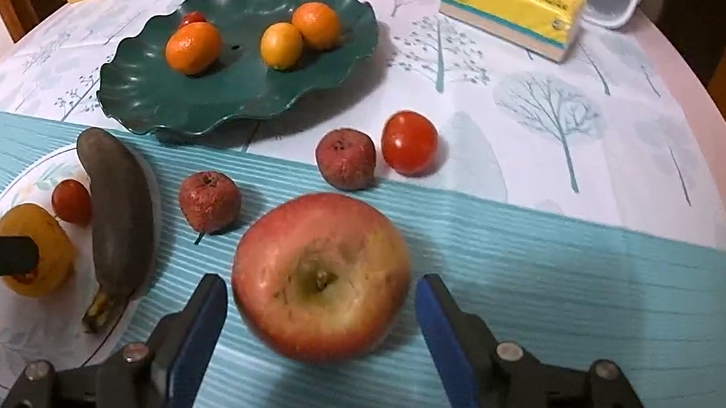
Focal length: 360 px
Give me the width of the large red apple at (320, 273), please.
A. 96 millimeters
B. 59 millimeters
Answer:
B
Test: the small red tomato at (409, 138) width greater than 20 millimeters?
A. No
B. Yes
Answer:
B
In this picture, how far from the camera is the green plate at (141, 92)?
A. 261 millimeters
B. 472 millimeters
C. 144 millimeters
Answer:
A
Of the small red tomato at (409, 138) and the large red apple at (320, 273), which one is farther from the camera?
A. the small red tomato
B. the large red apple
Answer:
A
